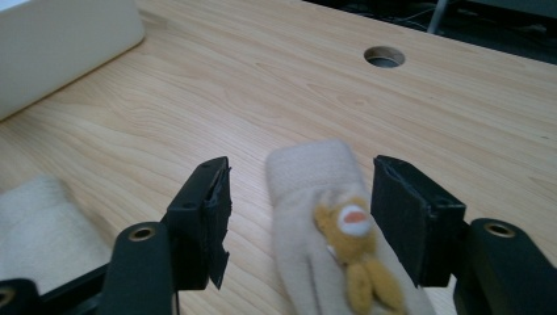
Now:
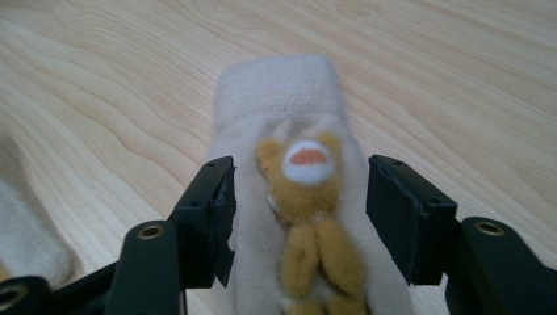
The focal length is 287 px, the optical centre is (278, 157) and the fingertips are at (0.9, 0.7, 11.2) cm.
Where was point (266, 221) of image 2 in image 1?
[331, 263]
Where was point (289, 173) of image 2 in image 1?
[343, 229]
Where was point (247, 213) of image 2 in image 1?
[319, 259]
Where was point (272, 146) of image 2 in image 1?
[322, 210]
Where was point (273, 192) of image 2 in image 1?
[333, 243]
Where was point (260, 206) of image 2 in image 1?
[325, 253]
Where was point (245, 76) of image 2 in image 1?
[290, 159]
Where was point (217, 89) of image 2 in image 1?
[265, 168]
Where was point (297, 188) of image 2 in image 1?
[351, 239]
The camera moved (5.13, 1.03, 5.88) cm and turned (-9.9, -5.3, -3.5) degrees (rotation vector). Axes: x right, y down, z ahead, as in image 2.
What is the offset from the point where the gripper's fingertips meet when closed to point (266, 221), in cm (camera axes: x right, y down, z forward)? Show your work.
In image 1: (331, 263)
Lens distortion: small
Corrected for the turn = (331, 263) rotated by (9.9, 5.3, 3.5) degrees = (351, 215)
Parallax in x = 351 - 266 = 85 px
Pixels from centre = 351 - 278 = 73 px
Depth = (focal length * move right - pixels from centre * move ahead) / parallax = (287 * 5.13 - 73 * 5.88) / 85 = (1472.31 - 429.24) / 85 = 1043.07 / 85 = 12.3 cm
Right of the camera = (x - centre x) * depth / focal length = (266 - 278) * 12.3 / 287 = -0.5 cm
Down from the camera = (y - centre y) * depth / focal length = (221 - 157) * 12.3 / 287 = 2.7 cm
Offset = (right, down, depth) - fingertips = (-0.5, 2.7, 12.3) - (0.9, 0.7, 11.2) = (-1.4, 2.0, 1.1) cm
Would closing now pinch that exact spot? no
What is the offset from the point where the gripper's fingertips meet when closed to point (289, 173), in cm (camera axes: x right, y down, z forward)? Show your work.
In image 1: (343, 229)
Lens distortion: small
Corrected for the turn = (343, 229) rotated by (9.9, 5.3, 3.5) degrees = (366, 184)
Parallax in x = 366 - 289 = 77 px
Pixels from centre = 366 - 278 = 88 px
Depth = (focal length * move right - pixels from centre * move ahead) / parallax = (287 * 5.13 - 88 * 5.88) / 77 = (1472.31 - 517.44) / 77 = 954.87 / 77 = 12.4 cm
Right of the camera = (x - centre x) * depth / focal length = (289 - 278) * 12.4 / 287 = 0.5 cm
Down from the camera = (y - centre y) * depth / focal length = (173 - 157) * 12.4 / 287 = 0.7 cm
Offset = (right, down, depth) - fingertips = (0.5, 0.7, 12.4) - (0.9, 0.7, 11.2) = (-0.4, 0.0, 1.2) cm
Would closing now pinch that exact spot? maybe
